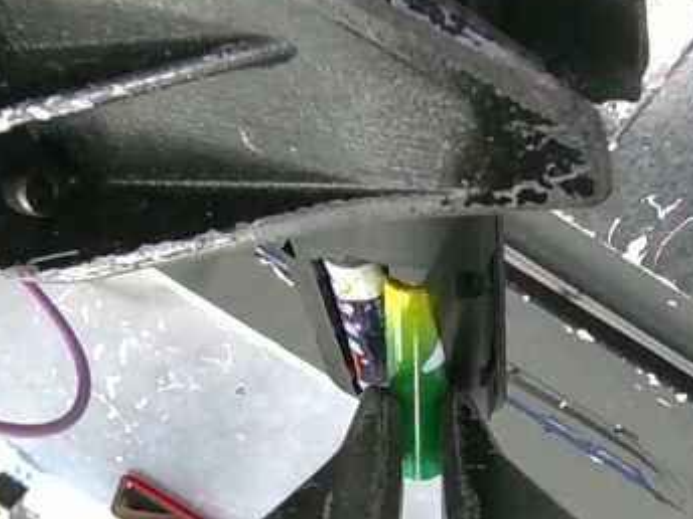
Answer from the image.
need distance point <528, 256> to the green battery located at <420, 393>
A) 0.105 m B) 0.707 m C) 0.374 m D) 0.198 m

D) 0.198 m

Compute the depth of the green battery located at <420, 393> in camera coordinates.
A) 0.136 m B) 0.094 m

A) 0.136 m

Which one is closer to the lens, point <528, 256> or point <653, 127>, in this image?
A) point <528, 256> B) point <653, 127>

B) point <653, 127>

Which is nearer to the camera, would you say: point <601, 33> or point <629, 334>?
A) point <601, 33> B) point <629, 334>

A) point <601, 33>

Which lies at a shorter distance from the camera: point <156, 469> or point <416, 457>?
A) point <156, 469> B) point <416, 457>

B) point <416, 457>

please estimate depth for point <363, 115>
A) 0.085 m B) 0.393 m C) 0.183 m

A) 0.085 m

